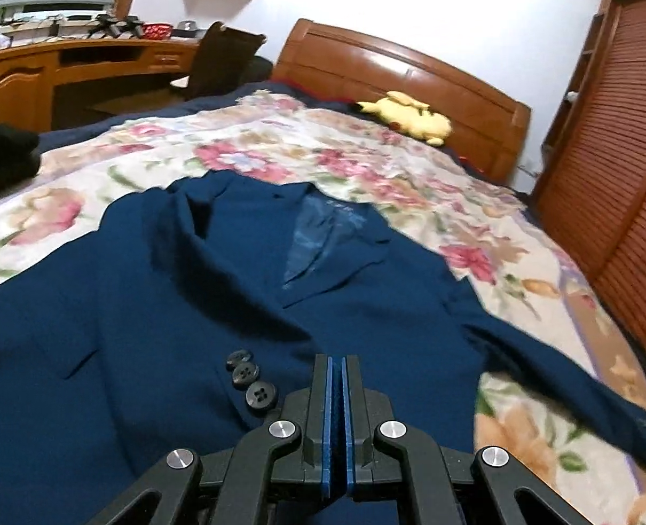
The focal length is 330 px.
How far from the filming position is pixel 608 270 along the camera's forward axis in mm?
647

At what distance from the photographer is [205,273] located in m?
0.222

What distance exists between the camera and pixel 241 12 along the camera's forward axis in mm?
1488

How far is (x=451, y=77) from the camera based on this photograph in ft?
4.723

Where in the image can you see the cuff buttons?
(247,382)

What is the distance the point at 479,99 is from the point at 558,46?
668 mm

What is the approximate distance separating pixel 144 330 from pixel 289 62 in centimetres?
174.9

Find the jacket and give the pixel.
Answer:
[178,291]

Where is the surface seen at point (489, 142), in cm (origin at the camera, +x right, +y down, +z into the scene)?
(86.9, -63.6, 151.0)

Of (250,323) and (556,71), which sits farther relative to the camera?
(556,71)

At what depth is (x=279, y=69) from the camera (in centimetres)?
156.4

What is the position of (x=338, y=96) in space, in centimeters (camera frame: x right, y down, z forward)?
(7.3, -85.6, 156.5)

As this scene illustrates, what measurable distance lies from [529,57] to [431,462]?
2038mm

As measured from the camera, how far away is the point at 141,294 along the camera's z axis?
21.4cm

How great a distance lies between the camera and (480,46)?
1.355 meters

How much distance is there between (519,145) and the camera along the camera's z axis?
148.5 cm

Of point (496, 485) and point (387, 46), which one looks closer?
point (496, 485)

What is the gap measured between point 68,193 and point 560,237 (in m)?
1.292

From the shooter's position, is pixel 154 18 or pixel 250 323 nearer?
pixel 250 323
